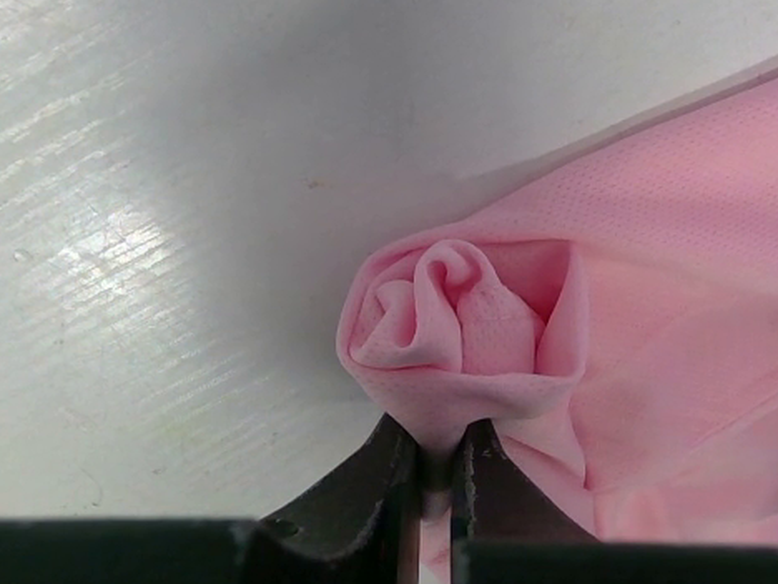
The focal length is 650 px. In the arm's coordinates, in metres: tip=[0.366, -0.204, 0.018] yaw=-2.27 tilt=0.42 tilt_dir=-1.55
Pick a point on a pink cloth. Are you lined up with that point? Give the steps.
Pink cloth: at (727, 330)
Where the gripper would land: (436, 390)
Offset right in the picture ≈ 0.078 m
Offset up in the picture ≈ 0.004 m
Picture right, in the arm's axes = (cos(yaw), sin(yaw)) = (cos(-2.27), sin(-2.27)) = (-0.644, -0.765)
Picture up, in the arm's axes = (-sin(yaw), cos(yaw)) = (0.765, -0.644)
Move = offset right × picture right + offset up × picture up = 0.078 × (-0.644, -0.765) + 0.004 × (0.765, -0.644) = (-0.047, -0.062) m
New position = tip + move = (0.366, -0.204) + (-0.047, -0.062) = (0.319, -0.266) m
Length of the move = √((-0.047)² + (-0.062)²) = 0.078 m
Lined up (within 0.02 m)? 0.078 ≥ 0.02, so no
